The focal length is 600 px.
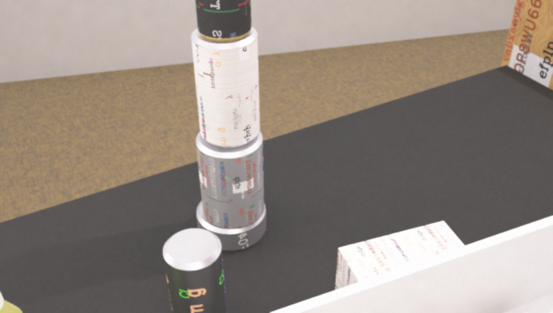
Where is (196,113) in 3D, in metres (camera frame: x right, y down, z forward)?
(-0.304, -0.165, 2.302)

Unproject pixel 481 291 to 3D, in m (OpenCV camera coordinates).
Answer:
(0.205, 0.135, 0.604)

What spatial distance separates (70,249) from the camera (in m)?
0.732

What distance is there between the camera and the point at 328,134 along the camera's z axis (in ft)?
3.054

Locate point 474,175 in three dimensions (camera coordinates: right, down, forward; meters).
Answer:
(0.277, 0.026, 0.847)

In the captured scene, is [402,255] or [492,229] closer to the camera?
[402,255]

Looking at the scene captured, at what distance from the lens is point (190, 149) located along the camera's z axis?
2.107 metres

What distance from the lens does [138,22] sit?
2.485m

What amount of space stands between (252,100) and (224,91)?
0.119ft

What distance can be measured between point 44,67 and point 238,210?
82.01 inches

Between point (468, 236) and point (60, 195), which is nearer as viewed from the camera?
point (468, 236)

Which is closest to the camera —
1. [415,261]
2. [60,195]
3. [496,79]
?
[415,261]

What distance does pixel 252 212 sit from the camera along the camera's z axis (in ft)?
2.297

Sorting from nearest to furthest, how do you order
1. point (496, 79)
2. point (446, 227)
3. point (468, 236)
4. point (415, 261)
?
point (415, 261)
point (446, 227)
point (468, 236)
point (496, 79)

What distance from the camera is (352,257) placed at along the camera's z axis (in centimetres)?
62.2

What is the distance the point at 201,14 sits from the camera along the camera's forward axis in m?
0.572

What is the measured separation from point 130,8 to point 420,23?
1.301 metres

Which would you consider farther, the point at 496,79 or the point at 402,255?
the point at 496,79

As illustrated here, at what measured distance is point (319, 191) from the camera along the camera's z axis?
0.819m

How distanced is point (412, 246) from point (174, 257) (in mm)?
253

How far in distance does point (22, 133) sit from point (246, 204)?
175.7 centimetres

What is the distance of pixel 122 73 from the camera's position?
2.564 m

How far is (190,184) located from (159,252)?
133 mm
